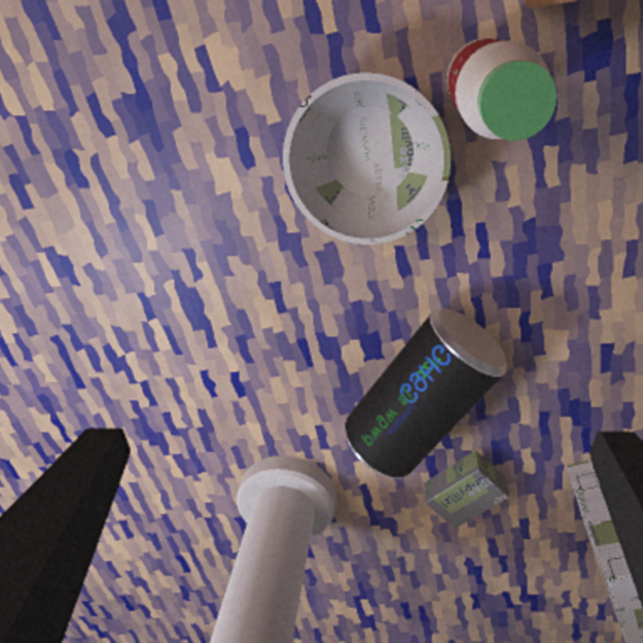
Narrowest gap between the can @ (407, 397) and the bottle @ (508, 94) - 12.8 cm
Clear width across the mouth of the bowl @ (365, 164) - 9.2 cm
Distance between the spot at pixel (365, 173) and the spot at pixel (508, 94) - 15.2 cm
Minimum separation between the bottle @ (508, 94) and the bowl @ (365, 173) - 1.0 cm
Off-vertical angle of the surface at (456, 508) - 90 degrees
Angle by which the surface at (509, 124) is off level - 0 degrees
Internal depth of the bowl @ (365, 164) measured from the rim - 3.6 cm
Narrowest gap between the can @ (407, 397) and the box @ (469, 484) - 4.7 cm
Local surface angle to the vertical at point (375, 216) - 29 degrees
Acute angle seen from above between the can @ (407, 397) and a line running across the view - 60 degrees
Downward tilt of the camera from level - 61 degrees
